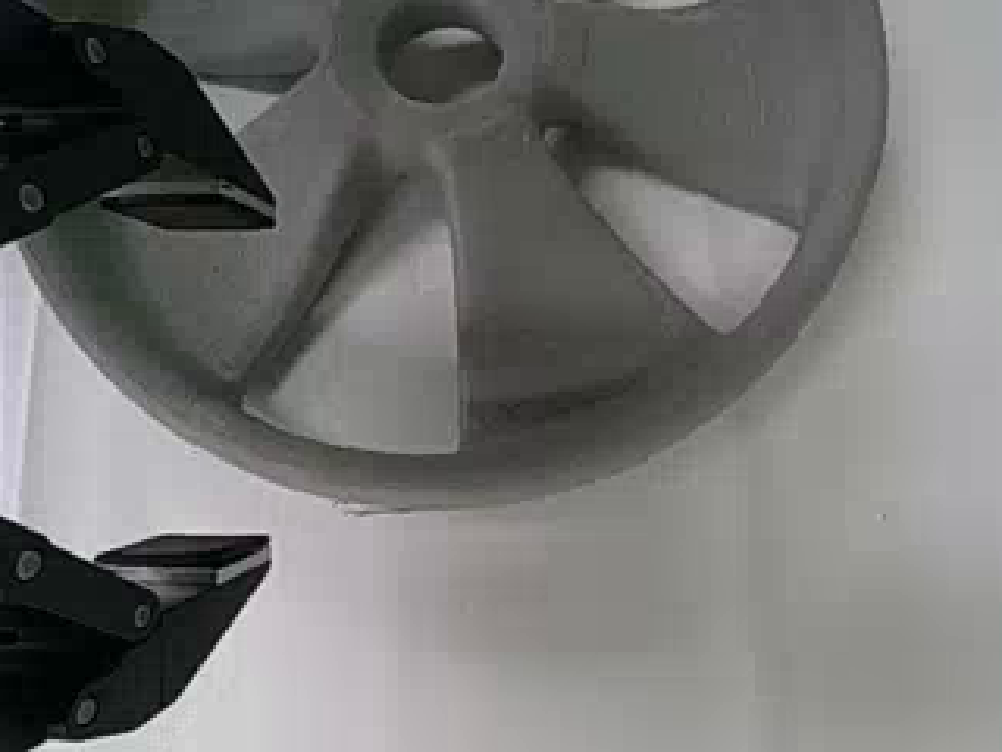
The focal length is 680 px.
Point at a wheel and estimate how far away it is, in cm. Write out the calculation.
Location: (552, 346)
Opposite edges: (23, 255), (843, 255)
Apparent size = 843 - 23 = 820 px
Physical size ≈ 25.0 cm
Distance = focal length × physical size / apparent size = 680 × 25.0 / 820 = 20.7 cm
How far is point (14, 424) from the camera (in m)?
0.246
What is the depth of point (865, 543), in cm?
23.2
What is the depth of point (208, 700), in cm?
22.7
